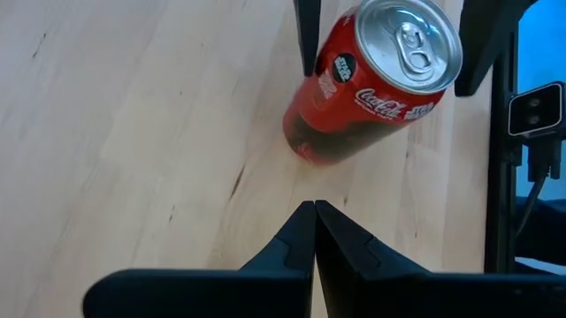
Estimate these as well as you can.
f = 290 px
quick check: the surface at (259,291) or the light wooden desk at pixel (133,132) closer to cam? The surface at (259,291) is closer.
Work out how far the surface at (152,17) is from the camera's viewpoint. The camera is 229 millimeters from the surface at (152,17).
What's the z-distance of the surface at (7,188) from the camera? Its depth is about 181 millimeters.
